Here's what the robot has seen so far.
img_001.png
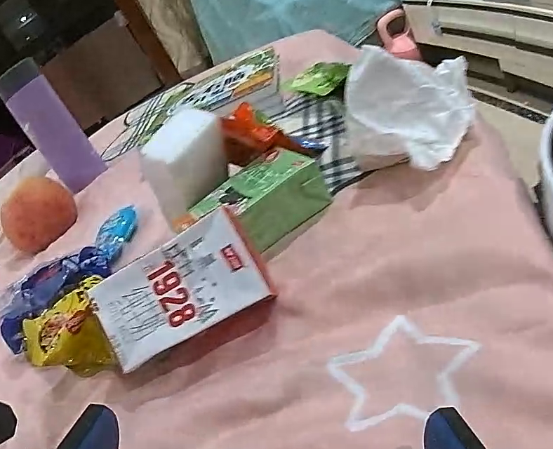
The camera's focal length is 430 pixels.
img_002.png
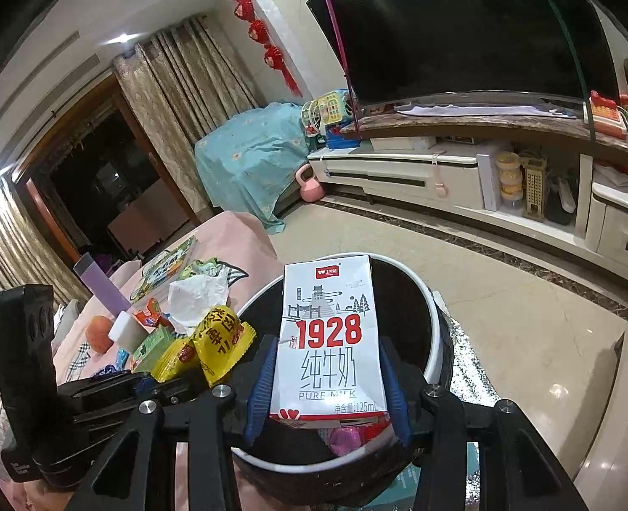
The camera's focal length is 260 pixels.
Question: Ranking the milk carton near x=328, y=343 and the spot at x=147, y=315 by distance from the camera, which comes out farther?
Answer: the spot at x=147, y=315

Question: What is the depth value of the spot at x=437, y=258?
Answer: roughly 87.4cm

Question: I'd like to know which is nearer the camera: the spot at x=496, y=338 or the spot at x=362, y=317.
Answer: the spot at x=362, y=317

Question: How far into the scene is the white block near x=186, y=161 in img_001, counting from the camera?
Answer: roughly 24.8cm

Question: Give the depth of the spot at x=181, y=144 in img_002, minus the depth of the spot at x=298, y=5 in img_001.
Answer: 60.9cm

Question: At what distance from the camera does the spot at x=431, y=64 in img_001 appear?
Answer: roughly 156.9cm

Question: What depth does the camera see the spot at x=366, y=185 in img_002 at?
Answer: roughly 129.0cm

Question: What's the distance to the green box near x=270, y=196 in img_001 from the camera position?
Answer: roughly 24.0cm

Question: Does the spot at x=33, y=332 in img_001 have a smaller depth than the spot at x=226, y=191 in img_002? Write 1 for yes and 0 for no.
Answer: 1

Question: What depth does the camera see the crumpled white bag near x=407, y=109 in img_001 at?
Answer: roughly 23.4cm

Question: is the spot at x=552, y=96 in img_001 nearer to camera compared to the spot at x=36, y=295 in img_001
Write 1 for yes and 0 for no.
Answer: 0

